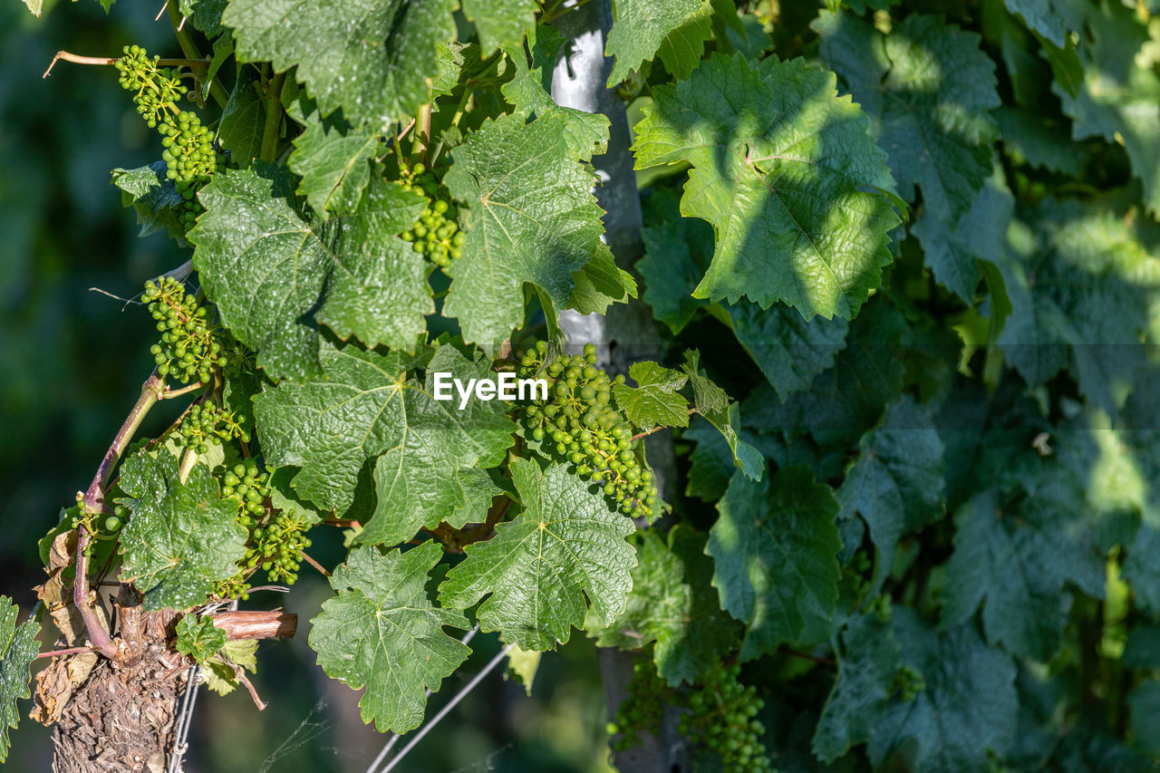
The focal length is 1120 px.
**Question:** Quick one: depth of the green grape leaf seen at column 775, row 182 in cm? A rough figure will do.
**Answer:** approximately 59 centimetres

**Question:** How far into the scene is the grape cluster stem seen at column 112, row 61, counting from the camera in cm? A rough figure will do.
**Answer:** approximately 52 centimetres

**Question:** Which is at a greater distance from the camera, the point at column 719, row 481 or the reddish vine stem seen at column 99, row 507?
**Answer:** the point at column 719, row 481

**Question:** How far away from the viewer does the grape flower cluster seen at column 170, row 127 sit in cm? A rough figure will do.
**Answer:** approximately 51 centimetres

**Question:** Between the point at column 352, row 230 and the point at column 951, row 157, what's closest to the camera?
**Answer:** the point at column 352, row 230

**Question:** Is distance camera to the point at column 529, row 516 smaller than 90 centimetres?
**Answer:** yes

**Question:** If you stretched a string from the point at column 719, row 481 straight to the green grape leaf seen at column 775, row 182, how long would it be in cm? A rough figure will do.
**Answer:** approximately 20 centimetres

